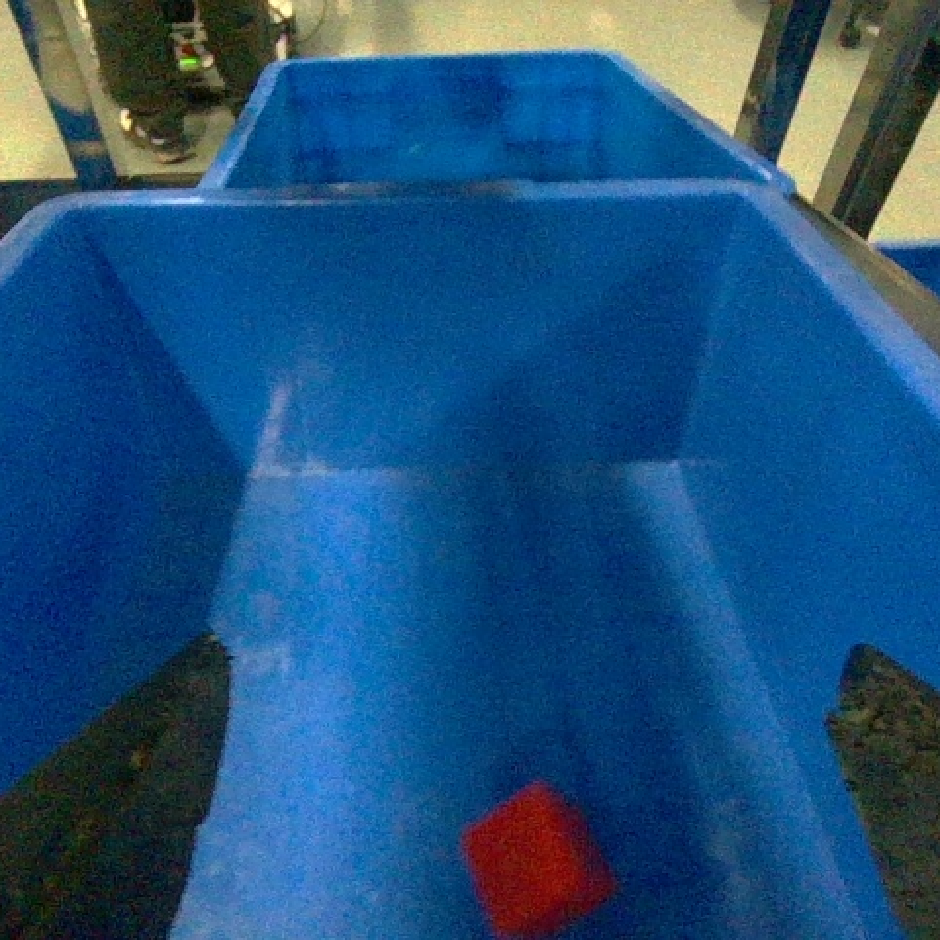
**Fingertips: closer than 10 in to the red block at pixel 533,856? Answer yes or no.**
Yes

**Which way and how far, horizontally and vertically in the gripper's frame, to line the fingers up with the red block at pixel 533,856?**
0.5 in right, 6.5 in down

